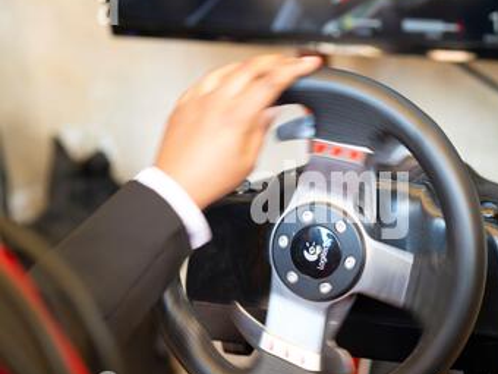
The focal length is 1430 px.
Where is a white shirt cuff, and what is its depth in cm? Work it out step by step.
Position in the image: (179, 204)
Opposite edges: (148, 169), (208, 241)
Apparent span = √((208 - 148)² + (241 - 169)²) = 94 px
True span ≈ 7.2 cm
Depth = focal length × true span / apparent span = 1430 × 7.2 / 94 = 109.5 cm
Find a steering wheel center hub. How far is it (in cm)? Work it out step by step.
Position in the image: (318, 251)
Opposite edges: (299, 206), (336, 298)
Apparent span = √((336 - 299)² + (298 - 206)²) = 99 px
True span ≈ 7.8 cm
Depth = focal length × true span / apparent span = 1430 × 7.8 / 99 = 112.7 cm
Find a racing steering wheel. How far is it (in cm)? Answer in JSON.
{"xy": [347, 269], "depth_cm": 111.4}
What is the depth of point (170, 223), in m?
1.081
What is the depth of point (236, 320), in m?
1.195
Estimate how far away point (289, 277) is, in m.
1.135
